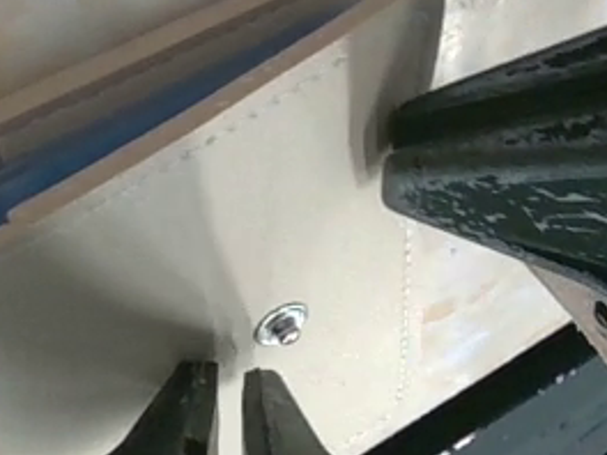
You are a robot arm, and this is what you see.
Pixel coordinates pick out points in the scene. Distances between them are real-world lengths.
How far does point column 175, row 74 sit from point column 146, row 230? -> 1.8 centimetres.
is point column 477, row 237 more distant from the lens than point column 297, row 334 -> No.
Which is the far one, point column 451, row 430 or point column 146, row 230? -> Point column 451, row 430.
Calculate the distance from point column 477, row 237 to point column 86, row 230. -> 5.1 centimetres.
depth from camera for point column 86, row 230 -> 10.6 centimetres.
depth from camera for point column 175, row 74 -> 11.5 centimetres.
